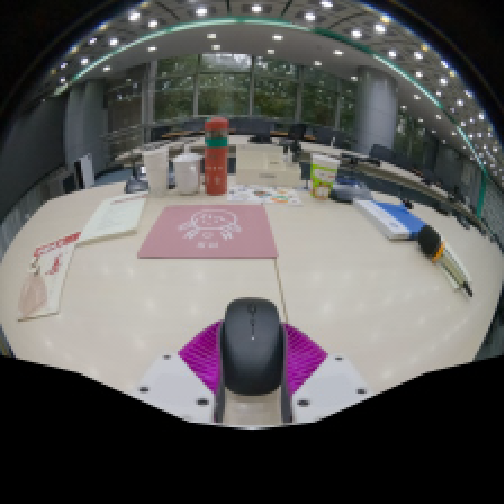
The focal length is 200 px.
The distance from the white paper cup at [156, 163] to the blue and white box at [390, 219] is 27.2 in.
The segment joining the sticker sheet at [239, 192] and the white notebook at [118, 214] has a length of 14.1 in.
